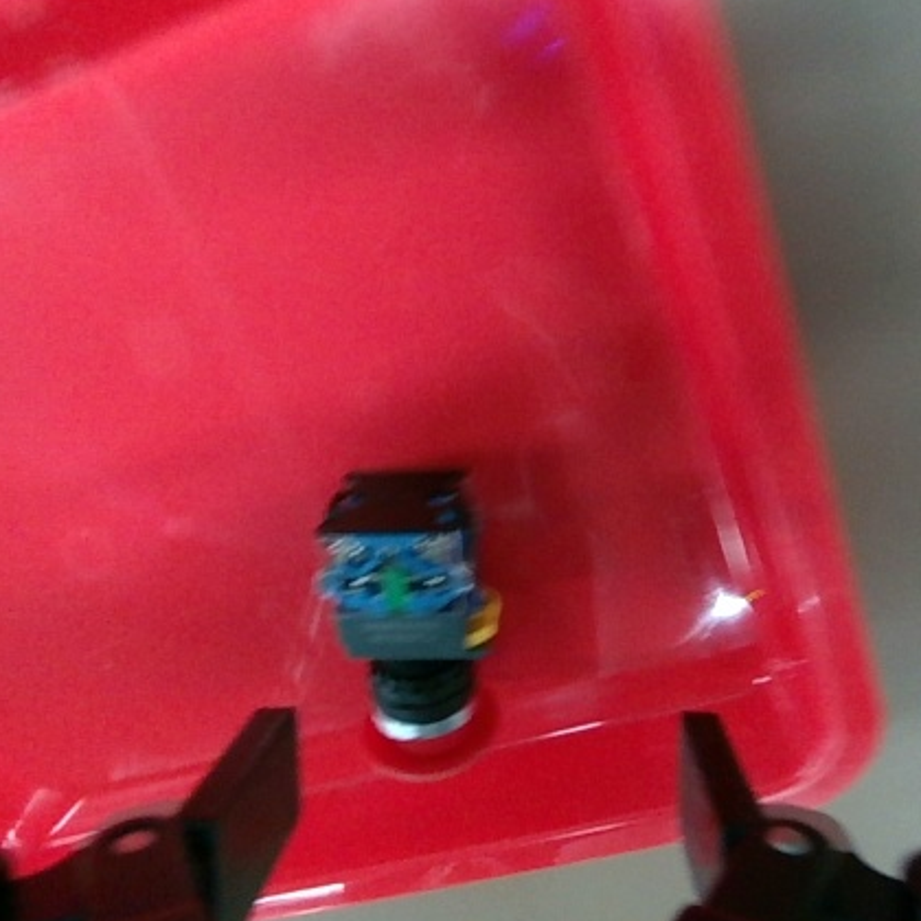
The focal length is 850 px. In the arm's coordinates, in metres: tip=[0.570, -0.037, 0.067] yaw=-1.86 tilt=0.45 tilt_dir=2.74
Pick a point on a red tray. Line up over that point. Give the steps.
Red tray: pixel (244, 194)
Spot straight below the gripper: (515, 514)
Error right in the image ≈ -0.057 m
Error up in the image ≈ 0.086 m
Image right, in the arm's axes = (cos(yaw), sin(yaw)) = (cos(-1.86), sin(-1.86)) = (-0.285, -0.958)
Image up, in the arm's axes = (-sin(yaw), cos(yaw)) = (0.958, -0.285)
Move = error right × image right + error up × image up = -0.057 × (-0.285, -0.958) + 0.086 × (0.958, -0.285) = (0.099, 0.030) m
New position = tip + move = (0.570, -0.037) + (0.099, 0.030) = (0.669, -0.007) m
Distance to move = √(0.099² + 0.030²) = 0.103 m
Lined up to begin with (within 0.02 m)? 0.103 ≥ 0.02, so no
